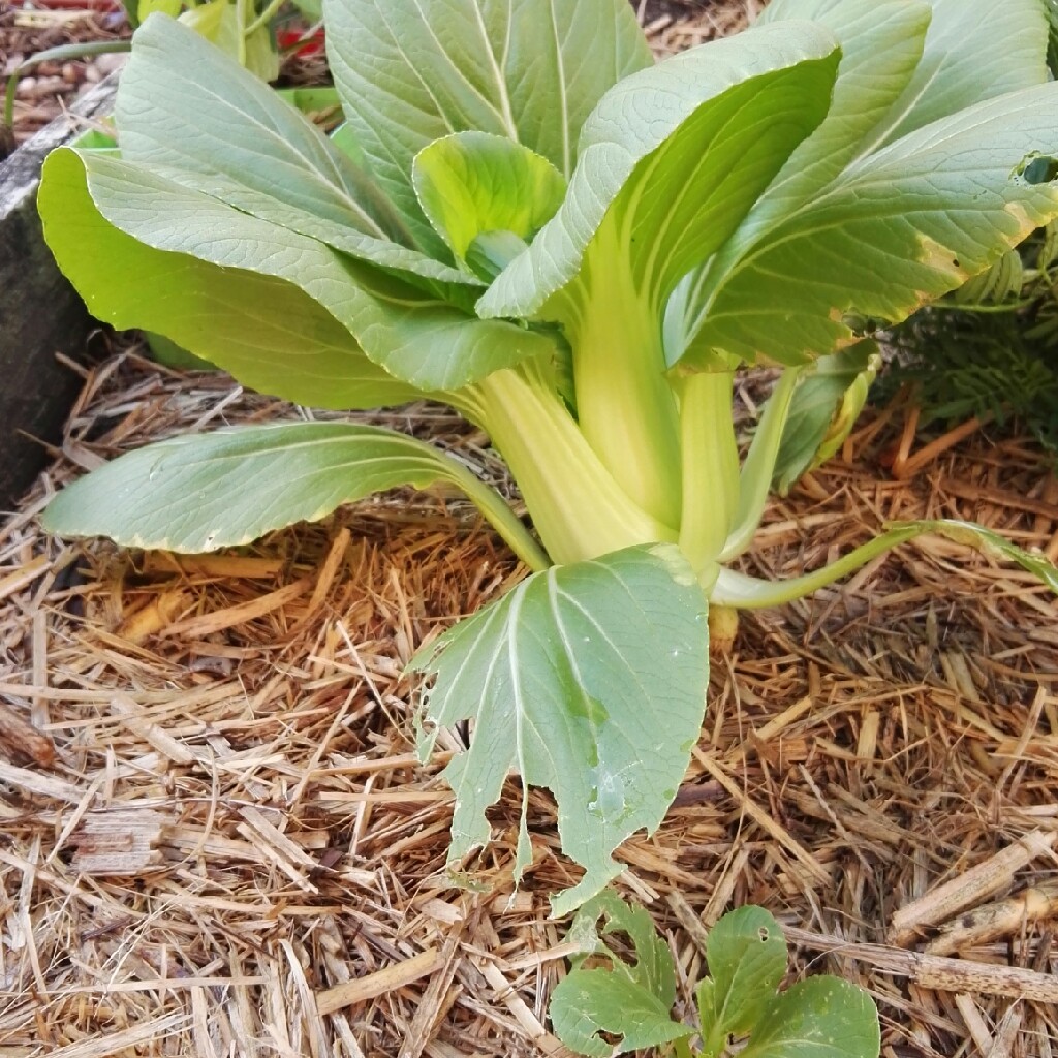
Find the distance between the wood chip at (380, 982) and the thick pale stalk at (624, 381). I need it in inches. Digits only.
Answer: 8
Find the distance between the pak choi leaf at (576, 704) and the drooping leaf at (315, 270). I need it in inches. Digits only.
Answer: 6
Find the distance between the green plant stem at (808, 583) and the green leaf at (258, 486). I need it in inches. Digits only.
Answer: 8
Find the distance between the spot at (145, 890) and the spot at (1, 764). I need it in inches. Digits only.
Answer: 3
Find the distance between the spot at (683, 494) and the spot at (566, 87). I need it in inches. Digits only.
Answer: 6
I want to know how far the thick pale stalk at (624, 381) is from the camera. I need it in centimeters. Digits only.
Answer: 50
